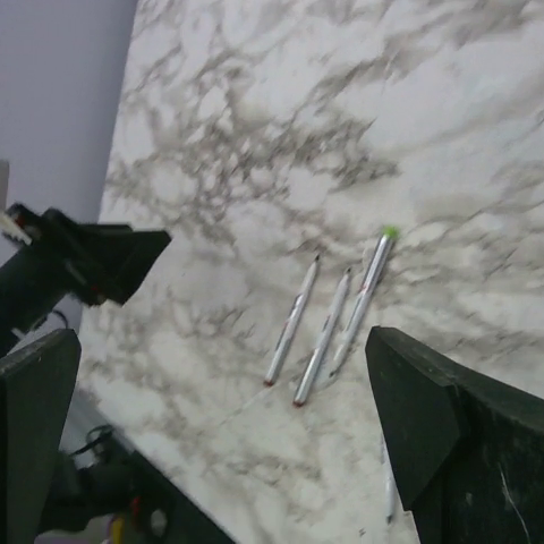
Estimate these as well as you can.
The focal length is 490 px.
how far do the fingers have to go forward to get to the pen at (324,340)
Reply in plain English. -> About 14.6 cm.
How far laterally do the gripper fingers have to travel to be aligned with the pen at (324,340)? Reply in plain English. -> 7.6 cm to the right, roughly.
